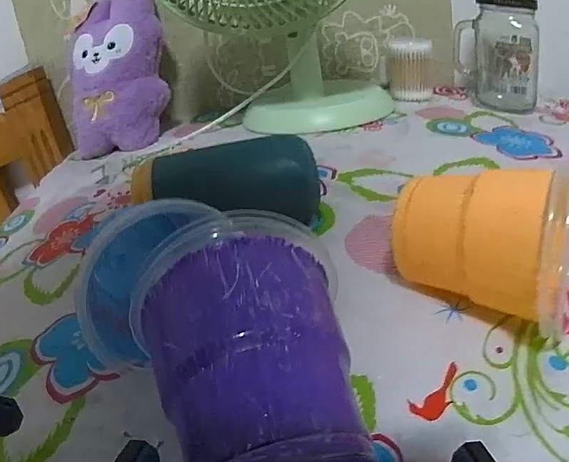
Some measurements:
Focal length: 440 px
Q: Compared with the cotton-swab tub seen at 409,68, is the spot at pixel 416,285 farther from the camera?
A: No
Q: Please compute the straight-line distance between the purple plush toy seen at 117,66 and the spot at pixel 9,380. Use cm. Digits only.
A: 40.4
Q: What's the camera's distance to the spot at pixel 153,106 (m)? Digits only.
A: 0.515
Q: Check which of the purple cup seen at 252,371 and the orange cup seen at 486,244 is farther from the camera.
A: orange cup
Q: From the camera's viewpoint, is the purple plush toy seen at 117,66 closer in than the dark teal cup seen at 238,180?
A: No
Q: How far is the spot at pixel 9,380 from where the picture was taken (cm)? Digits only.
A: 20.1
